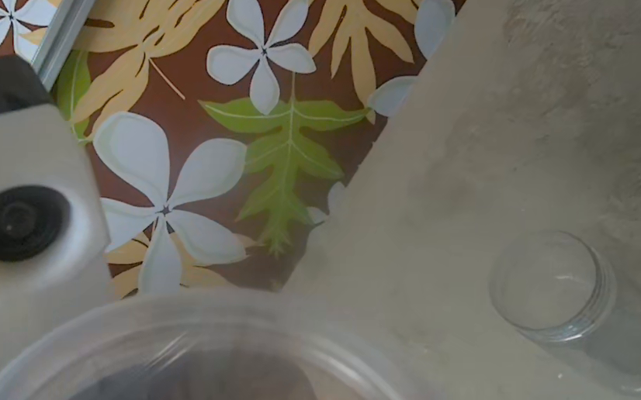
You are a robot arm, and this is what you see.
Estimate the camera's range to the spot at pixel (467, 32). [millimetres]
696 mm
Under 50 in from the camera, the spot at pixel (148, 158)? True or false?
true
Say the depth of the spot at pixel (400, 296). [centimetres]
58.5 cm
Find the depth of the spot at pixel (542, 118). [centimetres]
56.1 cm
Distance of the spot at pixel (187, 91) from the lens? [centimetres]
64.1 cm
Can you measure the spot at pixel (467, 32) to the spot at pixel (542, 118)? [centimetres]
18.0 cm
